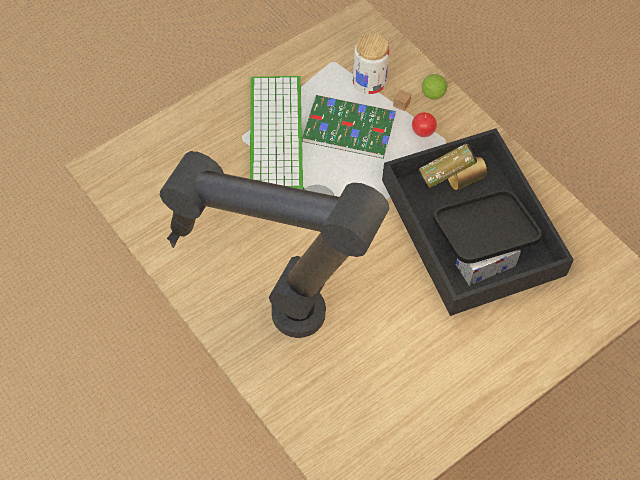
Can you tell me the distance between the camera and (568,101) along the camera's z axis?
350.1 centimetres

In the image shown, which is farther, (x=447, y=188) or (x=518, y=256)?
(x=447, y=188)

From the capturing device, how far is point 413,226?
238.8 centimetres

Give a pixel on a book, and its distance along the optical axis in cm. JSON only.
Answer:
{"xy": [349, 126], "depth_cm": 258.7}

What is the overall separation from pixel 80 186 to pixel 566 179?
5.313ft

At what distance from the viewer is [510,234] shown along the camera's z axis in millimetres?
2349

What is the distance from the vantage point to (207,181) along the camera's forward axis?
6.603 feet

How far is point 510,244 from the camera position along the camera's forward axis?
232.8 centimetres

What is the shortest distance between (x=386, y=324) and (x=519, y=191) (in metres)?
0.480

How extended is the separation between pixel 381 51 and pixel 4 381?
4.683 feet

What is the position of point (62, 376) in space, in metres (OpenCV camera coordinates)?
(-0.742, 0.393, 2.946)

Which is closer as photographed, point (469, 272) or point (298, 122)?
point (469, 272)

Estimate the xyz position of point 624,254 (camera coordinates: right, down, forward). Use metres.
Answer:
(0.721, 0.034, 2.423)

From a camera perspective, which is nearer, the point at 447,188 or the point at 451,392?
the point at 451,392

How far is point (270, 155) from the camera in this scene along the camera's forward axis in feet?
8.318

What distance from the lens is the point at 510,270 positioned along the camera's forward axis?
7.846ft

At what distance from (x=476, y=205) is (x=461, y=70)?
4.147 ft

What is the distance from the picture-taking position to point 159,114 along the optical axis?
261.8 centimetres

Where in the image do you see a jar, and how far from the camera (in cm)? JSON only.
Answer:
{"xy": [371, 63], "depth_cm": 255.3}
